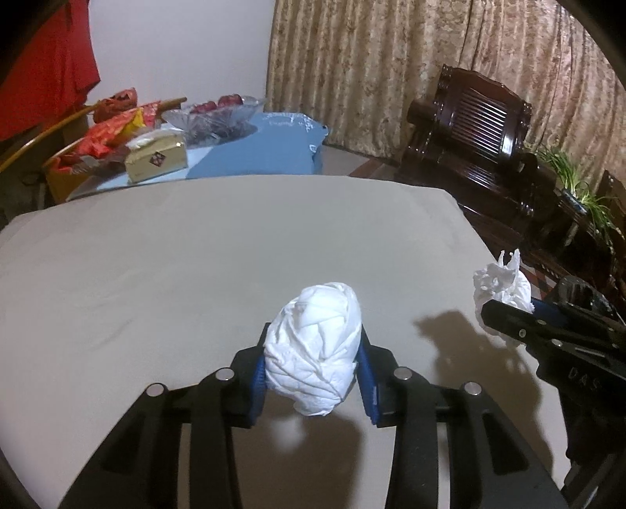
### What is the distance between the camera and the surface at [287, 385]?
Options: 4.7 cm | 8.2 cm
8.2 cm

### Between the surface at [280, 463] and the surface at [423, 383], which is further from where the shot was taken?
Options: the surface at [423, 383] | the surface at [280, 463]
the surface at [280, 463]

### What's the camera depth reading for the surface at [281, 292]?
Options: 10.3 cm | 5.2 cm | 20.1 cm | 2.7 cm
20.1 cm

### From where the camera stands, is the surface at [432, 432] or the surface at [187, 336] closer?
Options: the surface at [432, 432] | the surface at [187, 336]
the surface at [432, 432]

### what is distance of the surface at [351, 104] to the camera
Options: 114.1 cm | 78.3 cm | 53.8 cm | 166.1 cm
166.1 cm

